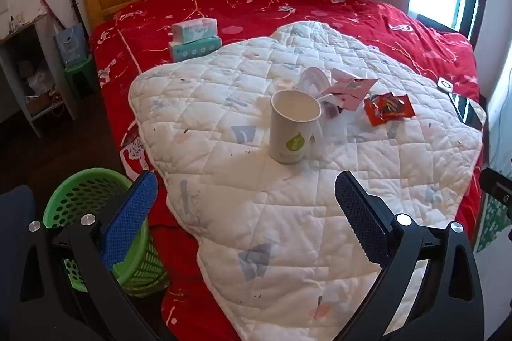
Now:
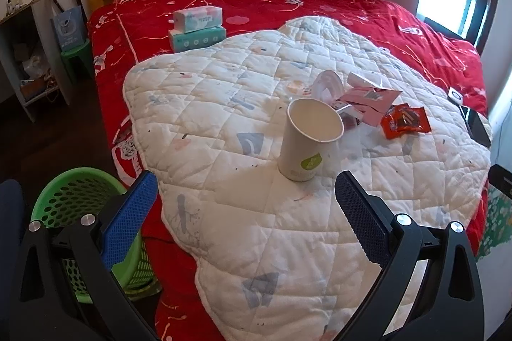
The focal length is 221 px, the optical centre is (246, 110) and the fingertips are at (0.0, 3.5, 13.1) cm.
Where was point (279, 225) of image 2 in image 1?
[271, 201]
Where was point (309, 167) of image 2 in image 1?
[294, 148]
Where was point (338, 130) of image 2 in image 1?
[316, 112]
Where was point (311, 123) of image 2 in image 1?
[292, 110]
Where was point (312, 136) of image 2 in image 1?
[291, 117]
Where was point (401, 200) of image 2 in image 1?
[387, 179]
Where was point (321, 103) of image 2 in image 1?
[303, 93]
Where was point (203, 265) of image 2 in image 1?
[204, 242]
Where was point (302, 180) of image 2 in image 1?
[290, 162]
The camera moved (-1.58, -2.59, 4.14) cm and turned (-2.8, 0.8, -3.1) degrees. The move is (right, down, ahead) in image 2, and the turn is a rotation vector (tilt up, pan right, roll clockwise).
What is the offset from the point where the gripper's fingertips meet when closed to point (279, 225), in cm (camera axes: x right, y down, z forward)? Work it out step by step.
Same point in image 1: (271, 201)
Lens distortion: too large to triangulate
Depth by eye ≈ 21.7 cm
Right of the camera ≈ 3.6 cm
Down from the camera ≈ 12.6 cm
From the fingertips = (right, down, depth) − fingertips = (3.6, 12.6, 21.7) − (0.0, 3.5, 13.1) = (3.6, 9.1, 8.6) cm
Between the fingers? no
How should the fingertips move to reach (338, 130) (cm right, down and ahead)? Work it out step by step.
Same point in image 1: (316, 112)
Lens distortion: too large to triangulate
Depth by eye ≈ 22.6 cm
Right of the camera ≈ 10.0 cm
Down from the camera ≈ 2.2 cm
From the fingertips = (right, down, depth) − fingertips = (10.0, 2.2, 22.6) − (0.0, 3.5, 13.1) = (10.0, -1.3, 9.5) cm
Between the fingers? no
